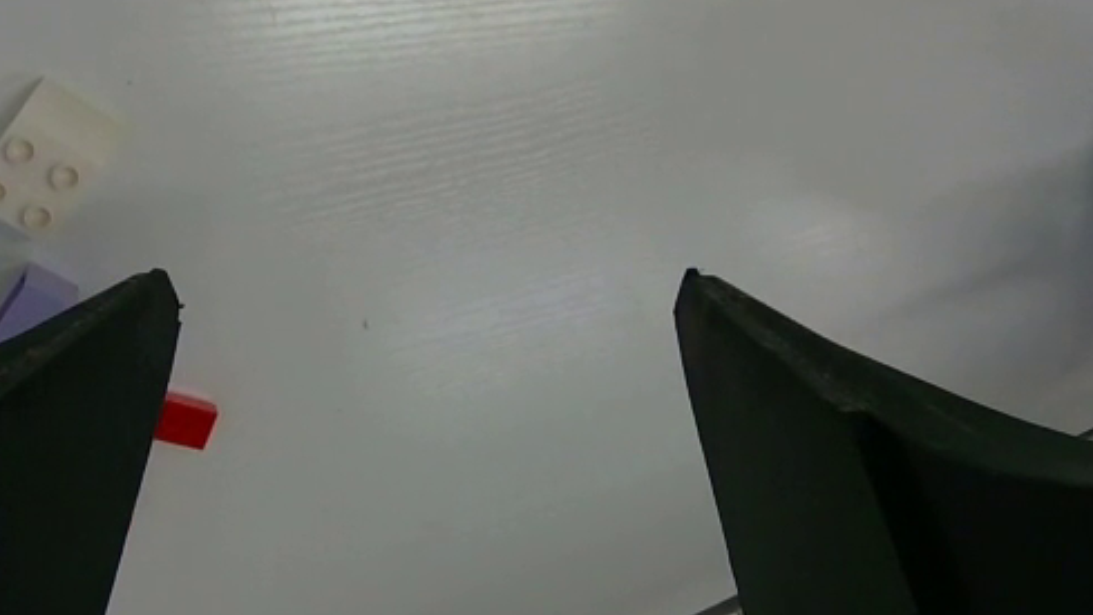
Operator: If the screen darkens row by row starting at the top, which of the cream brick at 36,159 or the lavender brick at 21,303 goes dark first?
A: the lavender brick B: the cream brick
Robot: B
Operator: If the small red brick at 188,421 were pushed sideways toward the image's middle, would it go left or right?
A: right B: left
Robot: A
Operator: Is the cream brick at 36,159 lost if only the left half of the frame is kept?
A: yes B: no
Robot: B
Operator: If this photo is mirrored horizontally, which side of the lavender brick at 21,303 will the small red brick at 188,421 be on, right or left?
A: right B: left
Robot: B
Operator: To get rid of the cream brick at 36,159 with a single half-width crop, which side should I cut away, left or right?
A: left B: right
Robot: A
